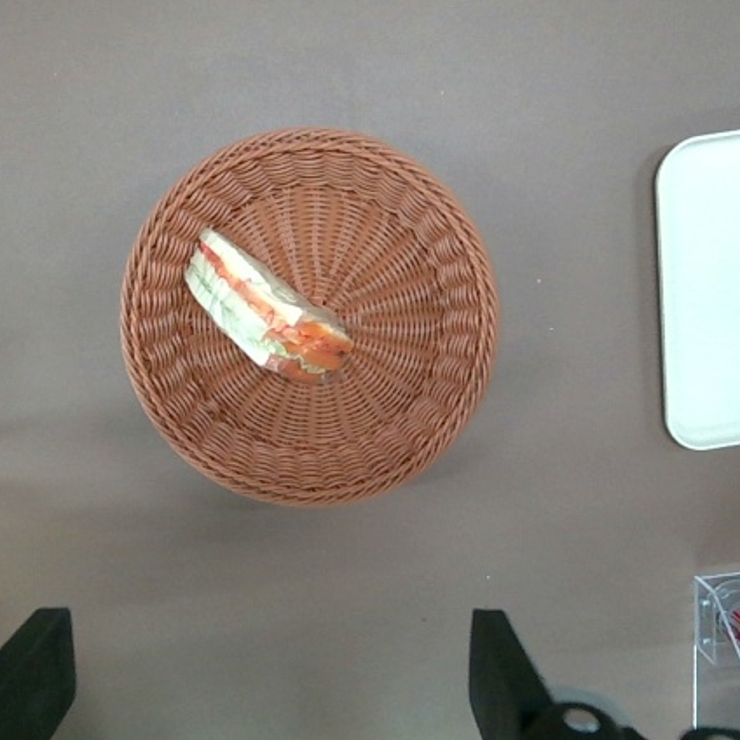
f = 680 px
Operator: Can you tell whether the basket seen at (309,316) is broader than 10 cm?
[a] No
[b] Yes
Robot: [b] Yes
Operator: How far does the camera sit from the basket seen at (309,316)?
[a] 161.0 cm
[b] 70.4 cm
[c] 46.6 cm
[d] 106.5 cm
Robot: [c] 46.6 cm
